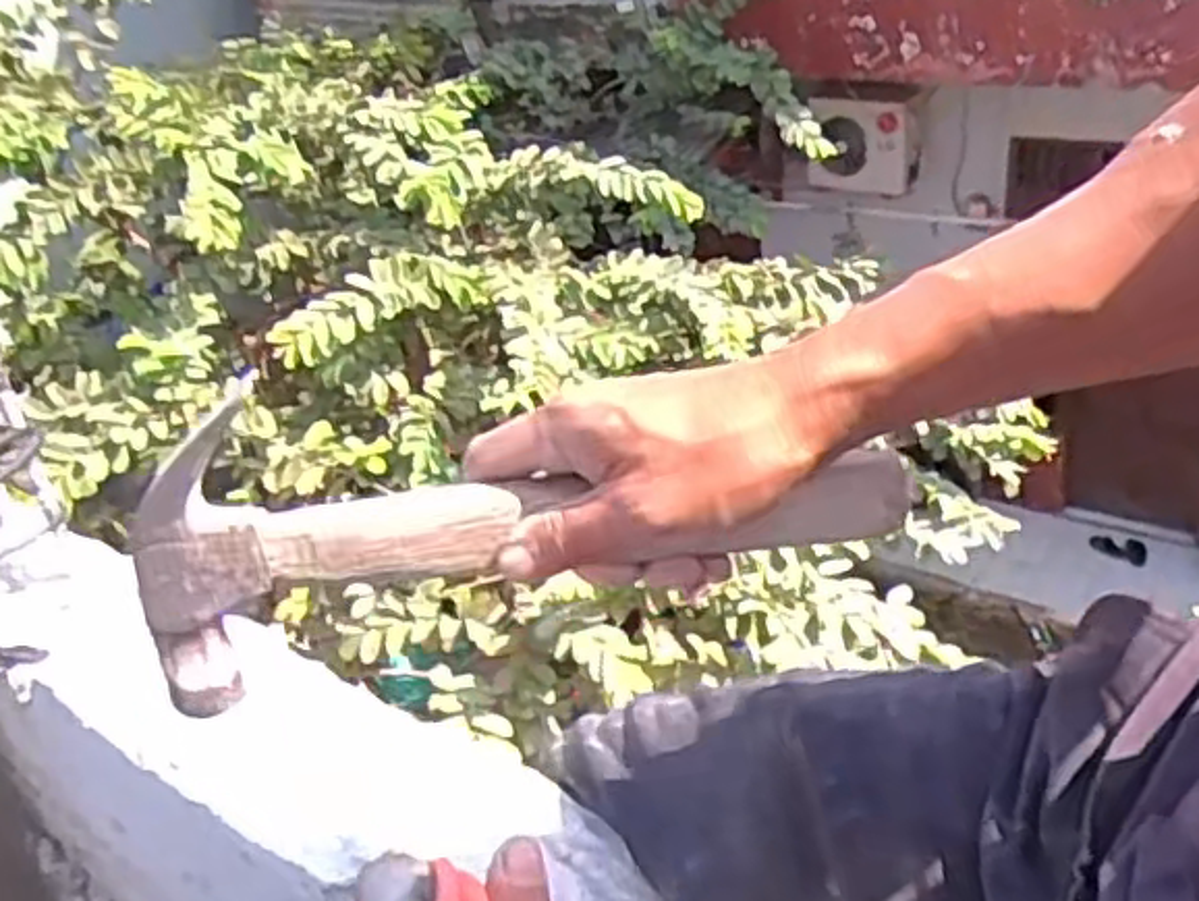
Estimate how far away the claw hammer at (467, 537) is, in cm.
43.7
